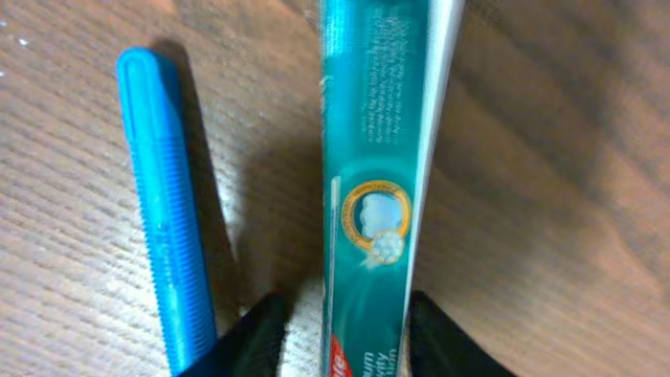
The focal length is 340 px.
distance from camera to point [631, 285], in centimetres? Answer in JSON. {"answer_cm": 10.5}
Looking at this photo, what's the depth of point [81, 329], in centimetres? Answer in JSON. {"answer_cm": 9.4}
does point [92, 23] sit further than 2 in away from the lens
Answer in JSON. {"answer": true}
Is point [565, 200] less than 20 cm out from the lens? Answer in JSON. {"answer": true}
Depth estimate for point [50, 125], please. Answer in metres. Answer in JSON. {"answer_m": 0.082}
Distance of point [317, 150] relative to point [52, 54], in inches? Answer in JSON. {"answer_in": 2.6}
